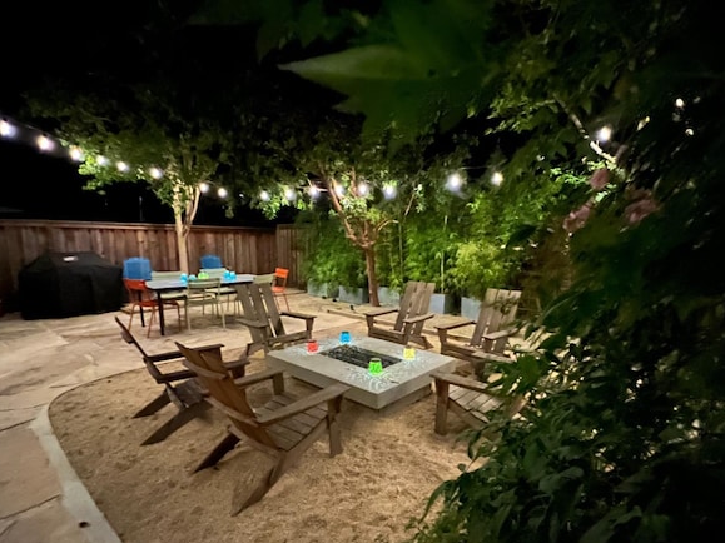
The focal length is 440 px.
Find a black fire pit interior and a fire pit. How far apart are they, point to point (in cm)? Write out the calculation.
Black fire pit interior: pixel (358, 355), depth ≈ 369.7 cm
Fire pit: pixel (359, 374), depth ≈ 323.1 cm
Difference across the image ≈ 9.0 cm
Depth difference = 369.7 − 323.1 = 46.6 cm
Total distance = √(difference across the image² + depth difference²) = √(9.0² + 46.6²) = 47.5 cm
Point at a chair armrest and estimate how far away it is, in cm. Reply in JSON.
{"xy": [301, 404], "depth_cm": 257.0}
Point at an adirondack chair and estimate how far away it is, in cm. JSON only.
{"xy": [266, 422], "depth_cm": 233.5}
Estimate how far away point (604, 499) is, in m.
1.039
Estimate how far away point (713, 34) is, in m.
0.892
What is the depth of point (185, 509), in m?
2.356
